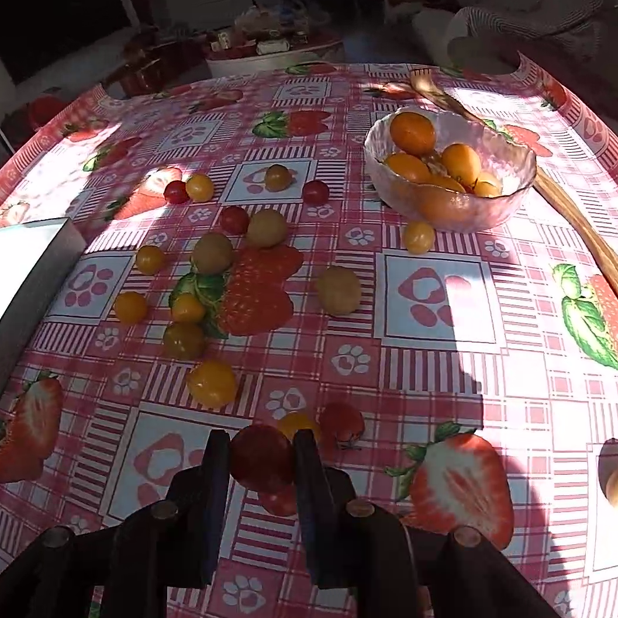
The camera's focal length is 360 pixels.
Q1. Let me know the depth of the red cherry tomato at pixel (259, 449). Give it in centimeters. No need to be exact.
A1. 11 centimeters

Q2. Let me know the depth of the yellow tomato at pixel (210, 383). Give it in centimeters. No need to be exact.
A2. 17 centimeters

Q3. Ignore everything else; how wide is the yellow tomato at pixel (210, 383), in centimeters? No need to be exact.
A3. 2 centimeters

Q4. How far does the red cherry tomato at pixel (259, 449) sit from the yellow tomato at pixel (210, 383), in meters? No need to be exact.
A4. 0.07 meters

